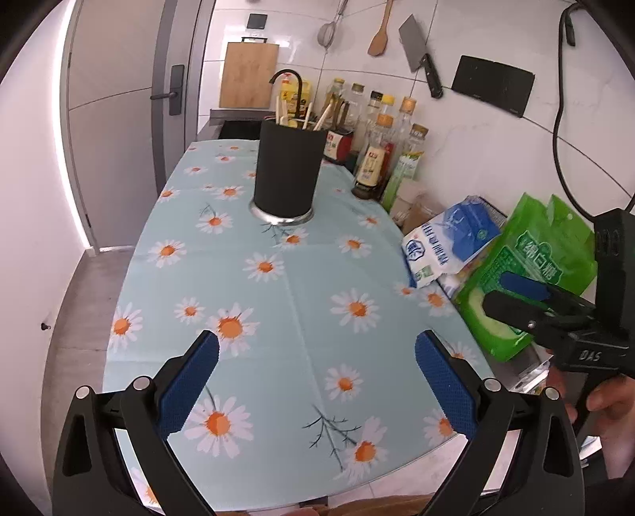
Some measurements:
Query: I want to know how far the spot at (455, 251) is from the camera. [millimetres] Leave out the unit.
Result: 344
Query: Give the depth of the spot at (407, 297) relative to the camera. [millimetres] Leave out the unit.
Result: 339
Query: The spot at (212, 256): less than 570mm from camera? Reply YES or NO.
Result: YES
Query: Camera-to-spot at (330, 427) range (millimetres)? Leave out the unit.
Result: 191
Query: How far is the spot at (310, 99) from me, looking through this camera (millimetres)? Leave out the unit.
Result: 1069
Query: What's the distance between the spot at (384, 408) and the spot at (310, 99) (millimetres)? Leave out the unit.
Result: 1328
Query: Depth of the spot at (274, 381) from the viewer (millimetres)? Leave out the unit.
Result: 216
Query: depth from camera for the spot at (384, 408)
[millimetres] Leave out the unit.
Result: 213
